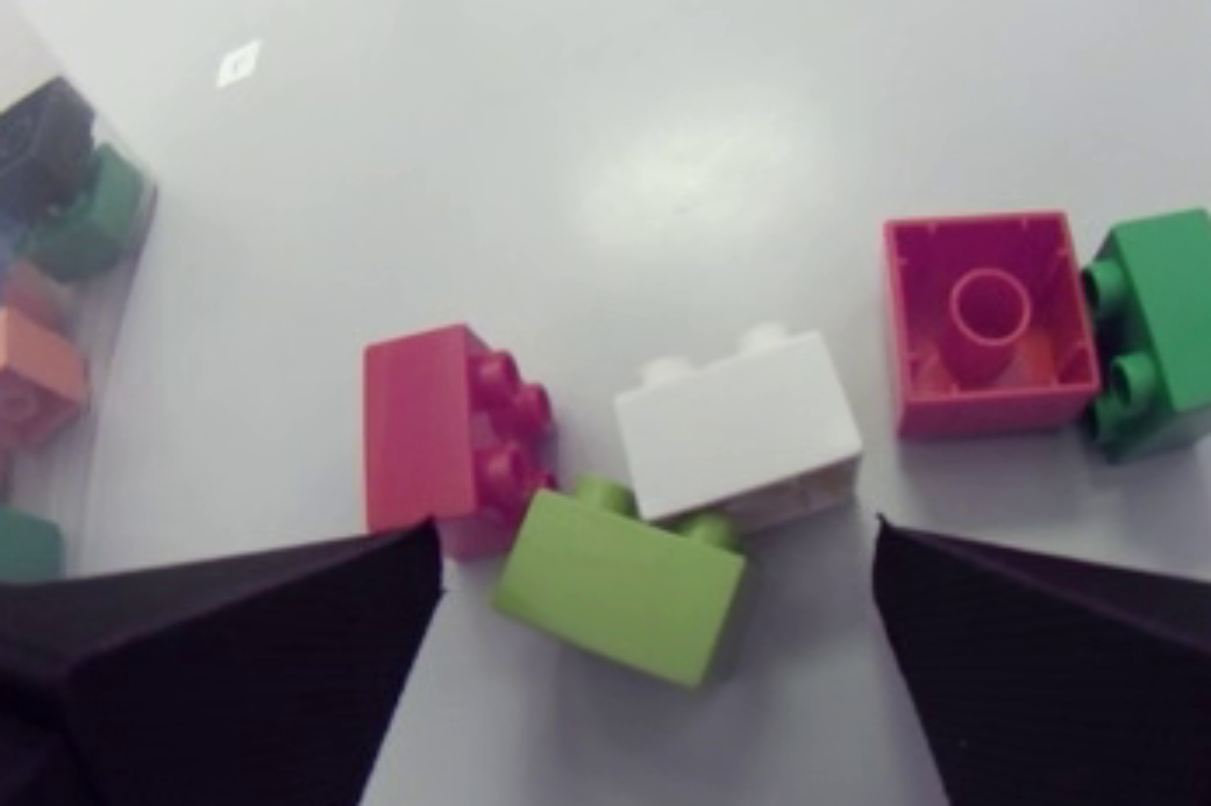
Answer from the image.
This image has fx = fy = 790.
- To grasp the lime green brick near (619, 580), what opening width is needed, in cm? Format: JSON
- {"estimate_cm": 2.0}
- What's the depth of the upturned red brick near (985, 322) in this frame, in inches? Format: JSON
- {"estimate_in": 4.9}
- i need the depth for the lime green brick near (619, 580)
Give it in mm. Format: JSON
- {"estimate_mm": 103}
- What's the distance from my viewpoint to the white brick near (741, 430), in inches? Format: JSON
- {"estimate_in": 4.2}
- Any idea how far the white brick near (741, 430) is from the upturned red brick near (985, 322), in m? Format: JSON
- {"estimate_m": 0.049}
